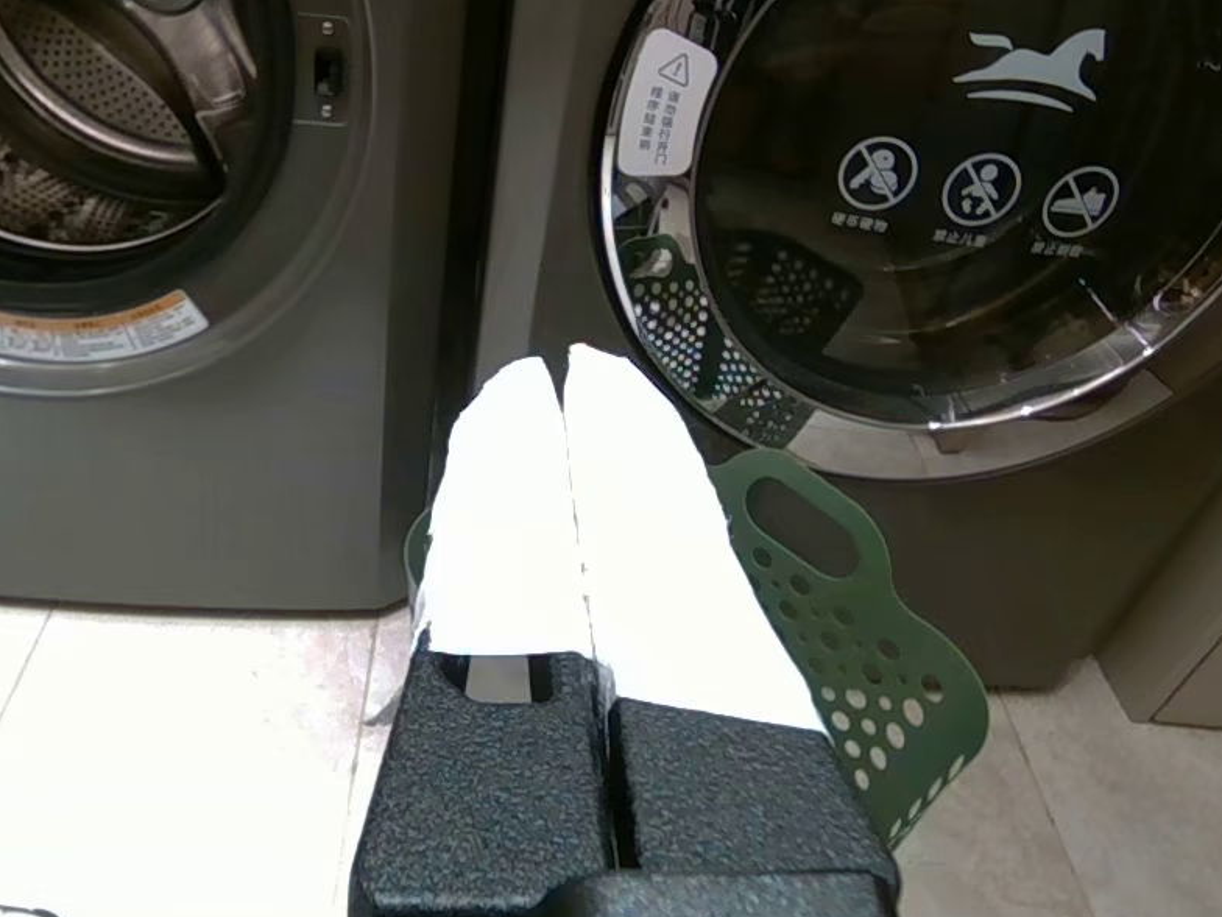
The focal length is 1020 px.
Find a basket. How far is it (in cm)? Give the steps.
Position in the image: (876, 641)
Endpoints: (773, 451), (943, 786)
Size in the image = sqrt((943 - 773)^2 + (786 - 451)^2) = 376 px
Actual size: about 26.7 cm
Distance from the camera = focal length * actual size / size in the image = 1020 * 26.7 / 376 = 72.4 cm
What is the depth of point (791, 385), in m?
0.817
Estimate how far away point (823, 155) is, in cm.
71.2
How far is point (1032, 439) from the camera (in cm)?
83.9
